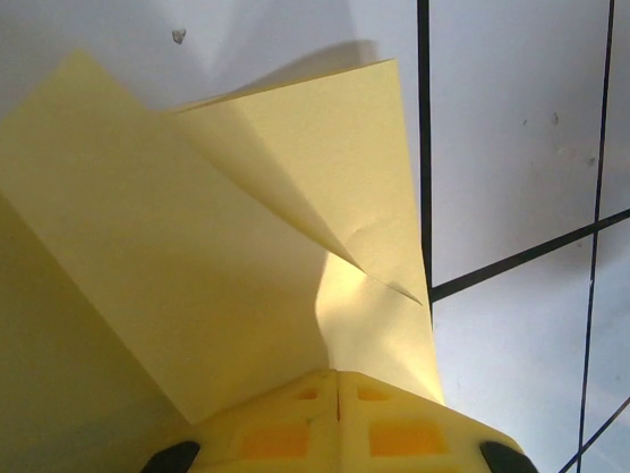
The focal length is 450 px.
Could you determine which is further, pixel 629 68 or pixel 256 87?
pixel 629 68

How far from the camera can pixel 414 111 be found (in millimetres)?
99

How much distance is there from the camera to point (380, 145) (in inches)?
3.62

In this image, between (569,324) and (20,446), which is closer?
(20,446)

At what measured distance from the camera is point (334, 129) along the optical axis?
8.5cm

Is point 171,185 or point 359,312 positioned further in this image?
point 359,312

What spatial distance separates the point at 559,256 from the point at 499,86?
6.9cm

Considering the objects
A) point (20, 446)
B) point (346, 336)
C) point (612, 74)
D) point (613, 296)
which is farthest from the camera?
point (613, 296)

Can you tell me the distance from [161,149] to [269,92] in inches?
0.83

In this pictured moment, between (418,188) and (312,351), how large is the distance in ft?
0.146

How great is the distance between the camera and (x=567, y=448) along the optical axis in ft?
0.595

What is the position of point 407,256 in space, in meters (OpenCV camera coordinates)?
(0.021, 0.005, 0.101)

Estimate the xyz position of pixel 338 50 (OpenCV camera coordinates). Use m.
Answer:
(0.004, -0.035, 0.084)

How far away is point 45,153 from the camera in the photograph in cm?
5.8

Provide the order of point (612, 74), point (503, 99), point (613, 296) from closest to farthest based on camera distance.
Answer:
point (503, 99)
point (612, 74)
point (613, 296)

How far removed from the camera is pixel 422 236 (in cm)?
10.7

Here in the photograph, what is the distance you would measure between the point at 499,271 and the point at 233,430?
0.303 ft

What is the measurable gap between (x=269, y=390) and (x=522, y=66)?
109mm

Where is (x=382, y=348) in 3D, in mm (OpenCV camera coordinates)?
(15, 25, 99)

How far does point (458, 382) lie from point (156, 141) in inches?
4.06

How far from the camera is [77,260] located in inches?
2.44

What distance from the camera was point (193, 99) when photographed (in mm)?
69

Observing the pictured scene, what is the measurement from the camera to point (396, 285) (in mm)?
99
